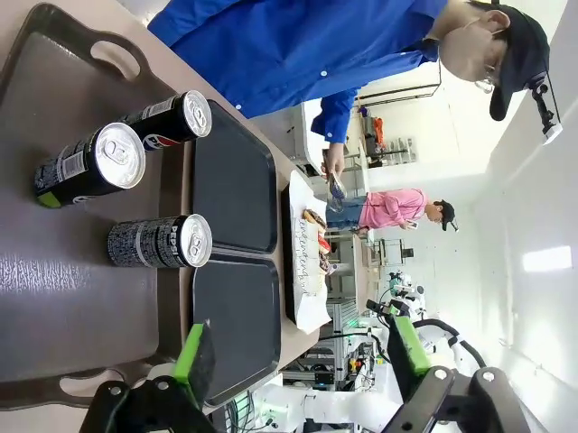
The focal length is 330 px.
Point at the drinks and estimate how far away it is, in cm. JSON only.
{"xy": [161, 243], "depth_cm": 29.1}
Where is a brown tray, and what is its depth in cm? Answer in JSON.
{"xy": [63, 299], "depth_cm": 26.7}
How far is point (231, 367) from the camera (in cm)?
54.3
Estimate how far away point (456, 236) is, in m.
4.498
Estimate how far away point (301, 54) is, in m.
0.600
